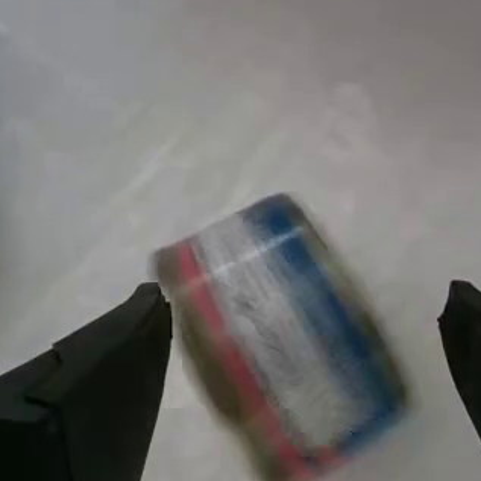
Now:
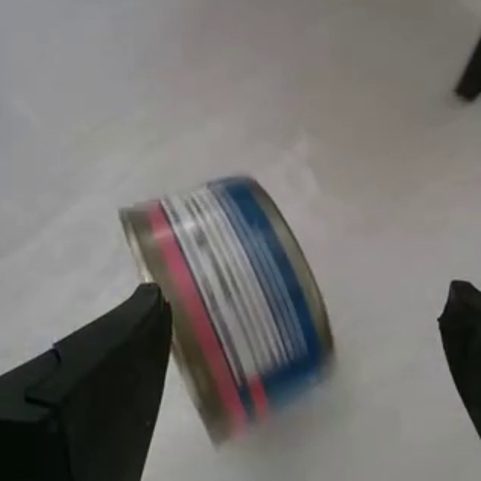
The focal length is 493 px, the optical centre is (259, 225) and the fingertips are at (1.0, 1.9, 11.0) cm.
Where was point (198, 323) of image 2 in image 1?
[240, 379]
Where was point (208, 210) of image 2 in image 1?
[241, 250]
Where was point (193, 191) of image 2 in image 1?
[225, 226]
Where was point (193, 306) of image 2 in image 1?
[233, 361]
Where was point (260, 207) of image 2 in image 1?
[299, 237]
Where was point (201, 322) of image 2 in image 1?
[244, 378]
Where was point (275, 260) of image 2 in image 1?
[322, 302]
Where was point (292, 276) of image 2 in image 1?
[345, 320]
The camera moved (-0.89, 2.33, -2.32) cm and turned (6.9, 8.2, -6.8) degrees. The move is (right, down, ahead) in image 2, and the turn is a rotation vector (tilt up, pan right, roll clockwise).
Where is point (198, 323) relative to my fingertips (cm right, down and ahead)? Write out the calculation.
Same point in image 1: (240, 379)
Lens distortion: small
Without the rotation = (240, 379) rotated by (-6.9, -8.2, 6.8) degrees = (143, 443)
Disparity in y = 443 - 323 = 120 px
Pixels from centre = 443 - 225 = 218 px
Depth = (focal length * move down - pixels from centre * move ahead) / disparity = (493 * 2.33 - 218 * (-2.32)) / 120 = (1148.69 - (-505.76)) / 120 = 1654.45 / 120 = 13.8 cm
Right of the camera = (x - centre x) * depth / focal length = (198 - 259) * 13.8 / 493 = -1.7 cm
Down from the camera = (y - centre y) * depth / focal length = (323 - 225) * 13.8 / 493 = 2.7 cm
From the fingertips = (right, down, depth) - fingertips = (-1.7, 2.7, 13.8) - (1.0, 1.9, 11.0) = (-2.7, 0.8, 2.8) cm
Between the fingers? no
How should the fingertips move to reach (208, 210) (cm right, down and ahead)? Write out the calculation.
Same point in image 1: (241, 250)
Lens distortion: small
Without the rotation = (241, 250) rotated by (-6.9, -8.2, 6.8) degrees = (162, 304)
Disparity in y = 304 - 210 = 94 px
Pixels from centre = 304 - 225 = 79 px
Depth = (focal length * move down - pixels from centre * move ahead) / disparity = (493 * 2.33 - 79 * (-2.32)) / 94 = (1148.69 - (-183.28)) / 94 = 1331.97 / 94 = 14.2 cm
Right of the camera = (x - centre x) * depth / focal length = (208 - 259) * 14.2 / 493 = -1.5 cm
Down from the camera = (y - centre y) * depth / focal length = (210 - 225) * 14.2 / 493 = -0.4 cm
From the fingertips = (right, down, depth) - fingertips = (-1.5, -0.4, 14.2) - (1.0, 1.9, 11.0) = (-2.5, -2.3, 3.2) cm
Between the fingers? no
